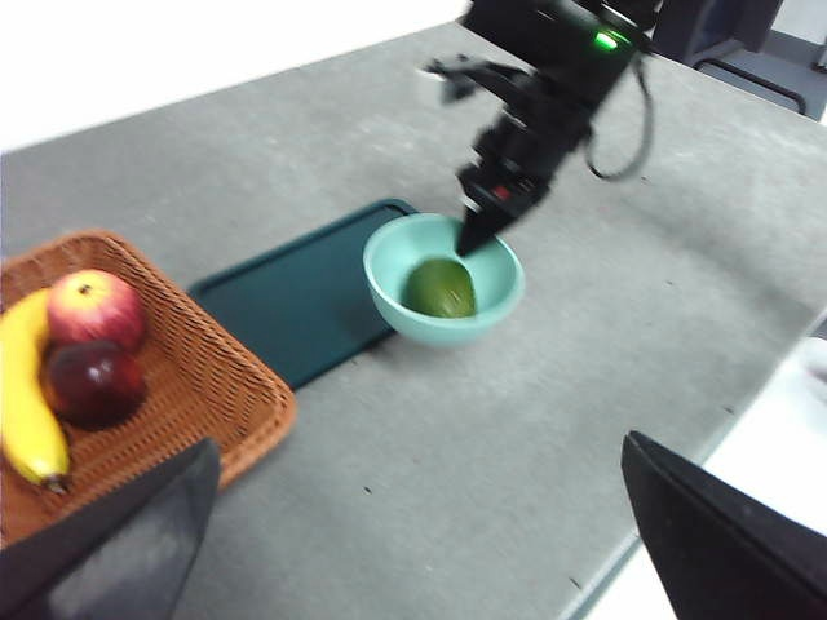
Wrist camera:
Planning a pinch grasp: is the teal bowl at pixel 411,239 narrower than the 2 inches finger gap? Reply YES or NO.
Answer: NO.
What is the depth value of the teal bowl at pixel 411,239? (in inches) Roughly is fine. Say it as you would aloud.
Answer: Twenty inches.
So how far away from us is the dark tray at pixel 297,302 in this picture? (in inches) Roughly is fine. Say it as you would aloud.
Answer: Twenty-two inches.
